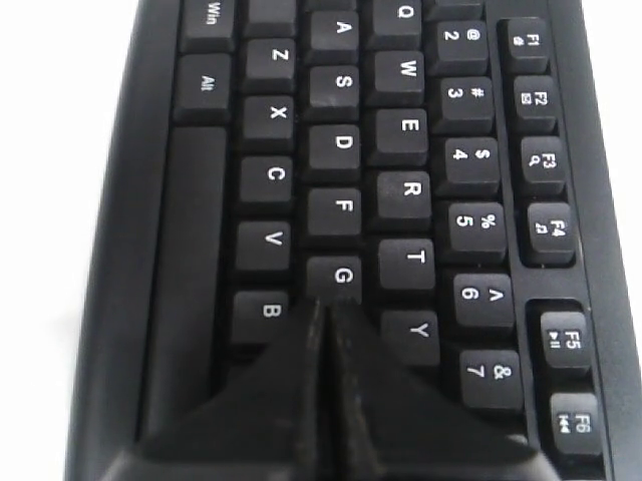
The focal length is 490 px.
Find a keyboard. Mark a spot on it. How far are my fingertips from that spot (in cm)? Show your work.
Where the fingertips would meet: pixel (327, 358), depth ≈ 12.0 cm
Keyboard: pixel (341, 150), depth ≈ 13.8 cm
Forward = object depth − fingertip depth = 13.8 − 12.0 = 1.8 cm
Right of the fingertips ≈ 0.4 cm
Down from the fingertips ≈ -5.3 cm
Total distance = √(forward² + right² + down²) = √(1.8² + 0.4² + (-5.3)²) = 5.6 cm
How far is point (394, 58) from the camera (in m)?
0.15
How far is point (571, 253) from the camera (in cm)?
12.9
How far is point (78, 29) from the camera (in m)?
0.17
